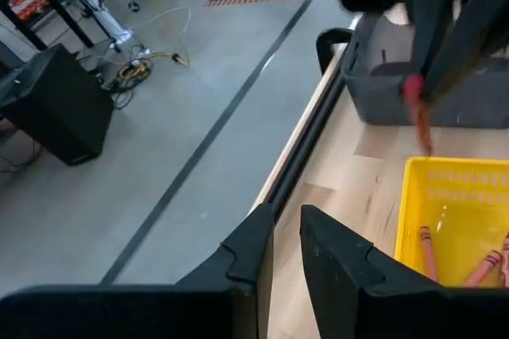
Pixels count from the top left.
If the orange crayon at (476, 278) were pushed sideways toward the image's middle, would it go right or left? -> Left
Would tapping the orange crayon at (476, 278) from the left move it closer to the middle of the image? -> No
